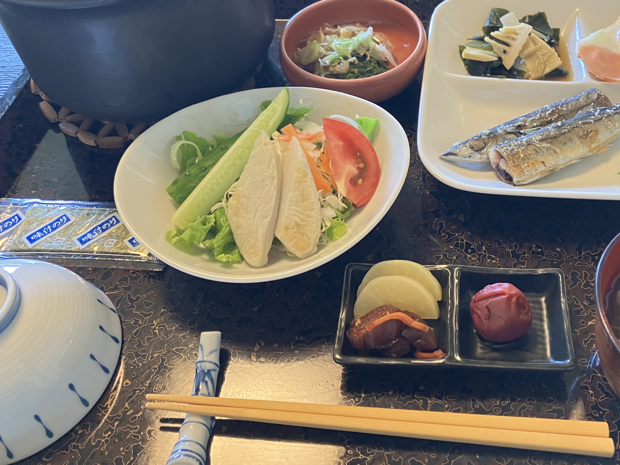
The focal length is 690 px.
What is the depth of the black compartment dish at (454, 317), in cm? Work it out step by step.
Edge pixels: (340, 314), (569, 318)
True size: about 13.1 cm
Size in the image = sqrt((569 - 340)^2 + (318 - 314)^2) = 229 px
Distance = focal length * true size / size in the image = 690 * 13.1 / 229 = 39.5 cm
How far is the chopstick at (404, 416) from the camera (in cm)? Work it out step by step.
Edge pixels: (147, 395), (607, 428)
True size: about 24.1 cm
Size in the image = sqrt((607 - 147)^2 + (428 - 395)^2) = 461 px
Distance = focal length * true size / size in the image = 690 * 24.1 / 461 = 36.1 cm
